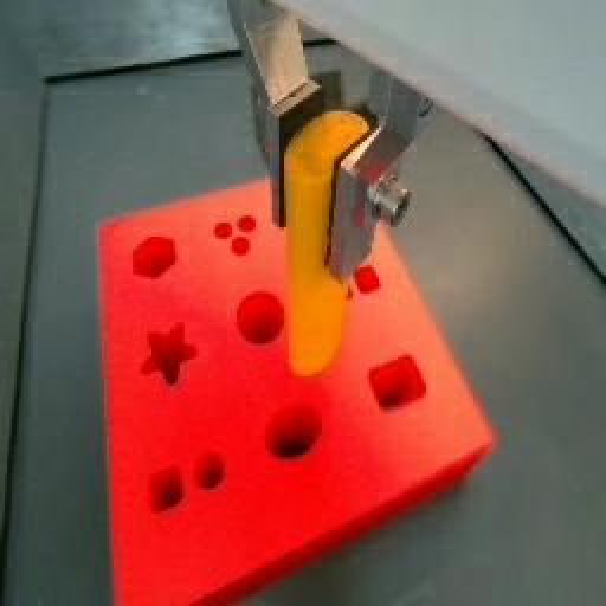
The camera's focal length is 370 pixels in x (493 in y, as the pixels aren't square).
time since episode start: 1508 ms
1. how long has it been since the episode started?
it's been 1508 ms since the episode started.
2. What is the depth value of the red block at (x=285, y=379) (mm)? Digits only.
247
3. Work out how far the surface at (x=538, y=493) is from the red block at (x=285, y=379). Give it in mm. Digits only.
200
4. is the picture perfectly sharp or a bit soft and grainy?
a bit soft and grainy
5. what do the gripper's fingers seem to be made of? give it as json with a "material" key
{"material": "metal"}
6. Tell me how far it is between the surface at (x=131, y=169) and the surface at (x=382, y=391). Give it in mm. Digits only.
329
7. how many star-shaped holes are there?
just one
